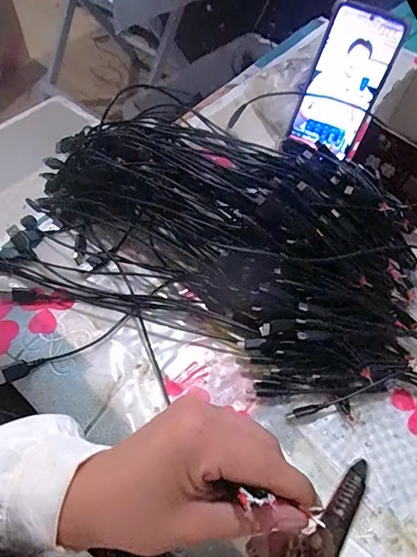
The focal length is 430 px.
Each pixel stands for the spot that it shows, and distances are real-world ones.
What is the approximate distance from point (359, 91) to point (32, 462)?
1.474 ft

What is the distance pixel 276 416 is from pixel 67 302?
228 mm

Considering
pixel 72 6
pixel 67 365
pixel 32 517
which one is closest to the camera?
pixel 32 517

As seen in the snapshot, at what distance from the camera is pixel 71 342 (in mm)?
400

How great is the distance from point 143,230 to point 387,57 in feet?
1.00

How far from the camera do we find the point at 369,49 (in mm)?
432

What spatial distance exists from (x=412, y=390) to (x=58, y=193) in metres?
0.42

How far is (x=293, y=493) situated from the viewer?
22.4 centimetres

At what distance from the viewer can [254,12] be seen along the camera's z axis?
3.658 ft

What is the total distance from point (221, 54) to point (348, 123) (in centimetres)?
84.0

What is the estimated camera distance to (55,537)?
22.6 centimetres

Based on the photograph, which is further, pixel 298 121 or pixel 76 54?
pixel 76 54

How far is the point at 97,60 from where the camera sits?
1.44 meters

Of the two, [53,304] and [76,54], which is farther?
[76,54]

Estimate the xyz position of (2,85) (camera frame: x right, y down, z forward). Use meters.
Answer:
(-0.661, -0.618, 1.349)

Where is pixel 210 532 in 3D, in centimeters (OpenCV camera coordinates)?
(0.1, 12.8, 21.7)

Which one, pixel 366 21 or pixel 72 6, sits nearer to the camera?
pixel 366 21

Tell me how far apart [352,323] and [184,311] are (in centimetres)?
15.5

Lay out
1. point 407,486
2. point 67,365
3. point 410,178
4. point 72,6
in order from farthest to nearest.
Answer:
point 72,6
point 410,178
point 67,365
point 407,486

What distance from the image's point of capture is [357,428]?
0.37 m

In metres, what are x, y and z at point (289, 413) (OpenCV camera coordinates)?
(0.070, 0.117, 0.371)

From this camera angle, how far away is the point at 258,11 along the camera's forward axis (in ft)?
3.65

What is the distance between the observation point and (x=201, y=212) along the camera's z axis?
0.40 metres
